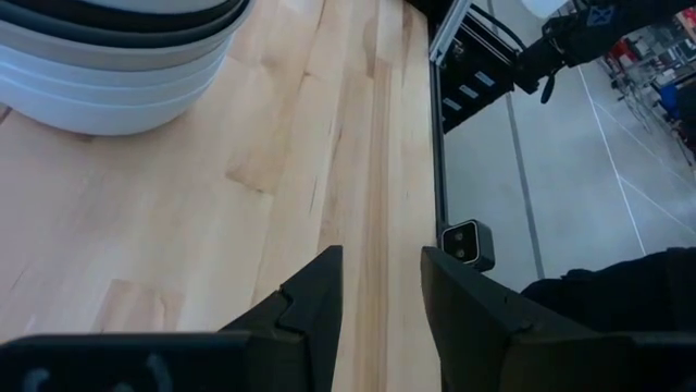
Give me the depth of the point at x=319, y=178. ~33.0 centimeters
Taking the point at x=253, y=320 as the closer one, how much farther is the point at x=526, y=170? ~229.1 centimeters
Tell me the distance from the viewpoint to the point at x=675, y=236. ~350.4 centimeters
